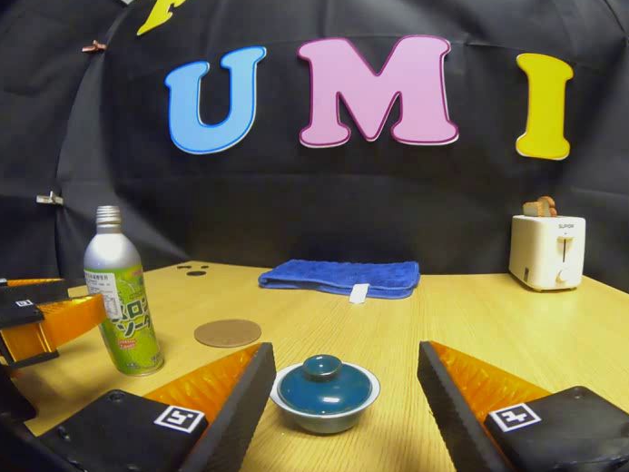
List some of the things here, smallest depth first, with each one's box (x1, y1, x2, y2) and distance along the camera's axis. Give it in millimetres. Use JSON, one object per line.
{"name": "teal lidded bowl", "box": [270, 354, 380, 434], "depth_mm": 157}
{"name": "round brown coaster", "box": [194, 320, 261, 348], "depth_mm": 355}
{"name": "white toaster", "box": [509, 215, 585, 290], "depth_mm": 467}
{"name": "yellow letter I", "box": [516, 54, 573, 160], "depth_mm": 565}
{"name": "pink letter M", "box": [298, 35, 458, 147], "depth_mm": 586}
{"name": "blue towel", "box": [259, 260, 419, 299], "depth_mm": 607}
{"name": "blue letter U", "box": [164, 46, 266, 154], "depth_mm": 687}

